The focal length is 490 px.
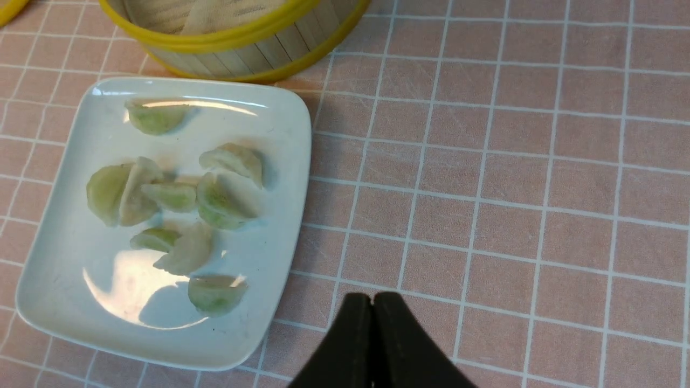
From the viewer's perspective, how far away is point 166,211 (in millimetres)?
420

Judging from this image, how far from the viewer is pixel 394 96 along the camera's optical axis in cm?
41.1

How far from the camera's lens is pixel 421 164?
39.0cm

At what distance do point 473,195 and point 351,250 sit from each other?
103 mm

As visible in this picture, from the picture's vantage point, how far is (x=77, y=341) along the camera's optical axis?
0.391m

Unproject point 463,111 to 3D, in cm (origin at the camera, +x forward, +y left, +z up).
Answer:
(39.4, -8.7, 7.4)

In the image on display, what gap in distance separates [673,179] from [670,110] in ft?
0.174

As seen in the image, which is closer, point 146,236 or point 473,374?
point 473,374

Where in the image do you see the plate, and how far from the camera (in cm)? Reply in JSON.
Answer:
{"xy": [70, 259], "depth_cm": 42.9}

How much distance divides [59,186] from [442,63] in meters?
0.355

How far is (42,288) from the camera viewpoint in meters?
0.420

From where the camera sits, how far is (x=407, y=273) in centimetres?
36.8

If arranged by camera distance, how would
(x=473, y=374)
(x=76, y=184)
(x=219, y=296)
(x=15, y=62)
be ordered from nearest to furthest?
(x=473, y=374) < (x=219, y=296) < (x=76, y=184) < (x=15, y=62)

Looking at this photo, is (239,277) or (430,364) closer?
(430,364)

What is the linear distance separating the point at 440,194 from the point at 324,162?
0.330 feet

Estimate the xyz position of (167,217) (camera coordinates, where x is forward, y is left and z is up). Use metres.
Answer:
(0.418, 0.160, -0.012)

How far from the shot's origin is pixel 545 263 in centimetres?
34.9

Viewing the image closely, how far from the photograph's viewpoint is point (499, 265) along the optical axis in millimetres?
355
